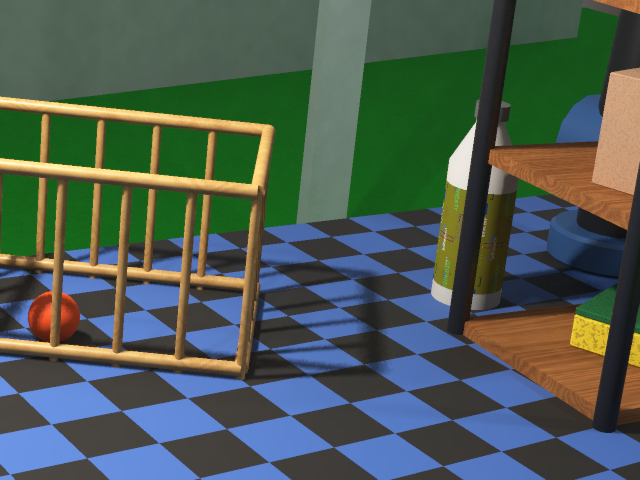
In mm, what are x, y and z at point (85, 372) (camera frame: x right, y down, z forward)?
(-175, 99, 1071)

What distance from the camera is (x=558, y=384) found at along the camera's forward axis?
3.665ft

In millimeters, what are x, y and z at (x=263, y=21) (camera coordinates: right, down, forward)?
(-196, -757, 4989)

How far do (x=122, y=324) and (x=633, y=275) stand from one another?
1.235 ft

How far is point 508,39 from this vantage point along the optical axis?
1144 mm

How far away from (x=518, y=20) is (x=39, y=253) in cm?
510.9

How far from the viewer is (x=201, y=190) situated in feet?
3.408

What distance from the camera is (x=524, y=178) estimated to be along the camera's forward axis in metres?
1.135

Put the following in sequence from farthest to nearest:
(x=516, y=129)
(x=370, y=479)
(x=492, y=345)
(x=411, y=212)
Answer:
(x=516, y=129), (x=411, y=212), (x=492, y=345), (x=370, y=479)

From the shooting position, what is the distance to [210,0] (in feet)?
15.659

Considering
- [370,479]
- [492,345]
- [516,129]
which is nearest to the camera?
[370,479]

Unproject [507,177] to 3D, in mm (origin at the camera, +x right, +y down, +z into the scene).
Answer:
(163, -54, 1249)

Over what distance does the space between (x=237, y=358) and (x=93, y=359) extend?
0.355 feet

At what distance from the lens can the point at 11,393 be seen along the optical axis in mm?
1025

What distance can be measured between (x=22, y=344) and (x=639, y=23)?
662 mm

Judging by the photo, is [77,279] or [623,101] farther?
[77,279]

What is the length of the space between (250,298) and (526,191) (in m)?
2.989

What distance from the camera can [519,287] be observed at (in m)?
1.353

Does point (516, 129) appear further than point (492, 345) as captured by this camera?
Yes

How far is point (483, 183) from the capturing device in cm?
118.0

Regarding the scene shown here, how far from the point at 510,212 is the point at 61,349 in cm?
42.1

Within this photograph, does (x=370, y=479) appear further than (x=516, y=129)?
No

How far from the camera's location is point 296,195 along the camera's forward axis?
3.719 metres
